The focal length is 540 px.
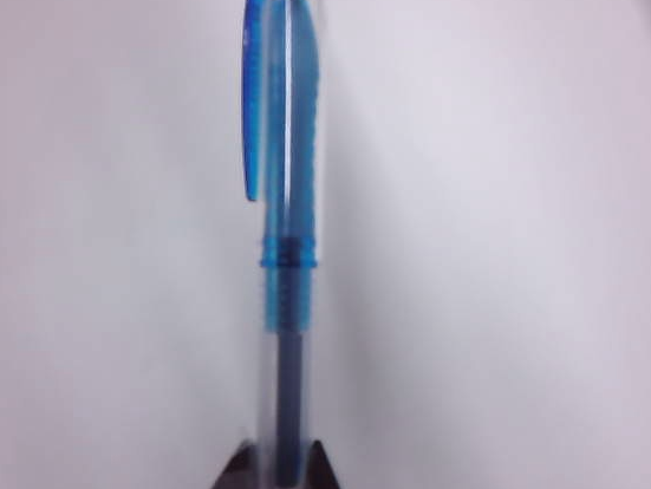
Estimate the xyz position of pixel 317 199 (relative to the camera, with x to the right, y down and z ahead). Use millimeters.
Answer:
(-3, -15, 179)

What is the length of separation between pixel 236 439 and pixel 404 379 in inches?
2.30

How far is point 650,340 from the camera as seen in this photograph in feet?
0.558

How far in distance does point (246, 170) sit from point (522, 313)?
3.99 inches

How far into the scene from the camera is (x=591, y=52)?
0.173 meters

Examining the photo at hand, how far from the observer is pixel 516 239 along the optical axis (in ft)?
0.570

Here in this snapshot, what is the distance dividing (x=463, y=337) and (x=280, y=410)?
6.4cm

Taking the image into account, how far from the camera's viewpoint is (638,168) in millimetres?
172

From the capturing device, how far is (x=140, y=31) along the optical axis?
0.604ft

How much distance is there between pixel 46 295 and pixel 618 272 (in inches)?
7.41

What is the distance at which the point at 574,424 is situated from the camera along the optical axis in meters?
0.171

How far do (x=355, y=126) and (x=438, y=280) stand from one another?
0.058 metres

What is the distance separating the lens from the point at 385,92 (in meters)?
0.178

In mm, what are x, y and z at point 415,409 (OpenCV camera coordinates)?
(29, 53, 174)

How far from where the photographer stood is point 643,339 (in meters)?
0.170

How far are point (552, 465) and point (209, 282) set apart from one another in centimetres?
12.5

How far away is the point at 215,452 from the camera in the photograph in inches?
6.99

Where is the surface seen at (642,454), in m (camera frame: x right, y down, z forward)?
(0.099, 0.066, 0.169)
